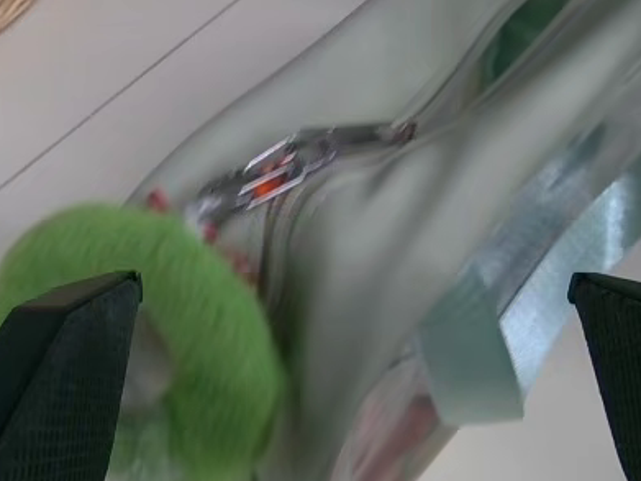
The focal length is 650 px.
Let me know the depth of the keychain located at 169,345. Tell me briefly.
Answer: Roughly 11.4 cm.
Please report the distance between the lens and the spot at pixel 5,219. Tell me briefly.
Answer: Approximately 29.9 cm.
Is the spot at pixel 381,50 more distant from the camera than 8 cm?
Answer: yes
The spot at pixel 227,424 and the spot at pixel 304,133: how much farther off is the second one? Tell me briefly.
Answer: It's 4.1 cm deeper.
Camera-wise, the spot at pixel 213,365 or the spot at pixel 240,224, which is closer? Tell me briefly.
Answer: The spot at pixel 213,365 is closest.
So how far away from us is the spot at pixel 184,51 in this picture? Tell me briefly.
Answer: I'd estimate 37.4 cm.
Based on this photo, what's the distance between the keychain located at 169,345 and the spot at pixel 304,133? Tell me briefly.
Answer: Roughly 6.4 cm in a straight line.
